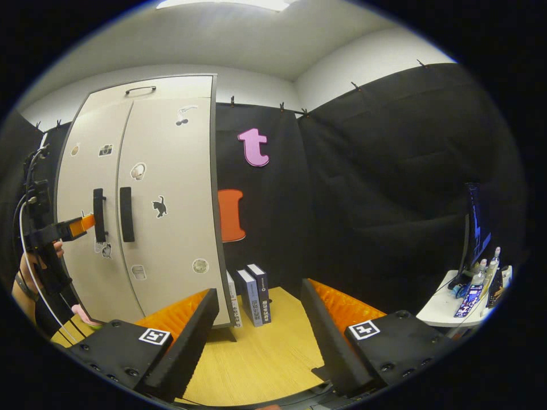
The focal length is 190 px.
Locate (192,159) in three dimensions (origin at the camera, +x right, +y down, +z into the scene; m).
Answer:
(-0.224, -0.147, 0.459)

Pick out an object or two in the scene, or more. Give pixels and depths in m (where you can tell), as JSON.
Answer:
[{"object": "beige cabinet", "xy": [144, 199], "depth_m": 0.391}, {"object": "white side table", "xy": [444, 307]}, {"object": "wooden table", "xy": [258, 353]}]

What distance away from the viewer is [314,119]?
1.217 metres

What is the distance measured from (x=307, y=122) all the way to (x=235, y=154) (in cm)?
65.6

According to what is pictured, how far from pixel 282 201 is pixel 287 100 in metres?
1.556

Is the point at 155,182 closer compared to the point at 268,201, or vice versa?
the point at 155,182

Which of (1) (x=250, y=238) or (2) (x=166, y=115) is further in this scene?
(1) (x=250, y=238)

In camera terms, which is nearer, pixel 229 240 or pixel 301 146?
pixel 229 240

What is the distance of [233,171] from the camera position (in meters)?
1.038

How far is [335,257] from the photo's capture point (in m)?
1.071

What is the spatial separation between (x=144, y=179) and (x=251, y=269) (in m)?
0.559

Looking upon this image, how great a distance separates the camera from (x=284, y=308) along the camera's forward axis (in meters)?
0.789

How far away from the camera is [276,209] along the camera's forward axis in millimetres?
1114

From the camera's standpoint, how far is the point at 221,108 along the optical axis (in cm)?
109.6

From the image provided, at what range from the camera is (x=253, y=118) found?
1.163 meters

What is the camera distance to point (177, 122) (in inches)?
17.44

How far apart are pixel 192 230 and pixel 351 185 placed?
0.906 m

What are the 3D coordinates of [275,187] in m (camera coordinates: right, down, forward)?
(0.014, -0.123, 1.127)
